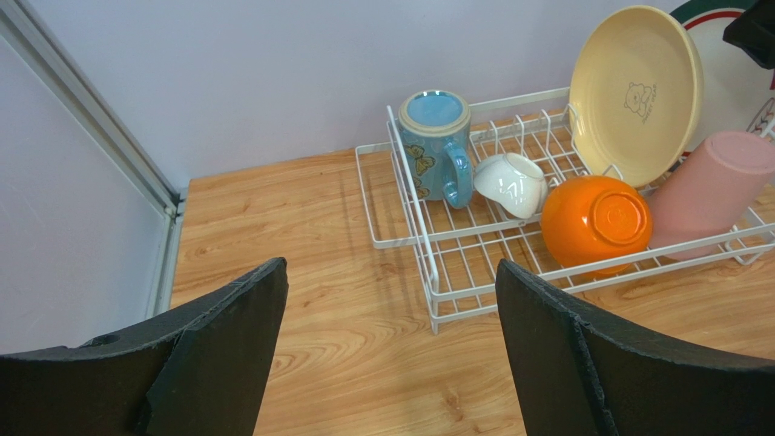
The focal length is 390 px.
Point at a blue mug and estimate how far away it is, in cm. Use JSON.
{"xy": [434, 114], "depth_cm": 44.9}
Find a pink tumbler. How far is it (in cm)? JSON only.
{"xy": [700, 201], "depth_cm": 38.6}
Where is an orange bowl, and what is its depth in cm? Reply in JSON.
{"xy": [596, 217], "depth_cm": 39.5}
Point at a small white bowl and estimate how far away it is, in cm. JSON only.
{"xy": [510, 180], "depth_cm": 45.0}
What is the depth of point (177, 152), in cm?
60.1
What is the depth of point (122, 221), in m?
0.55
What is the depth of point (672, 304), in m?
0.46
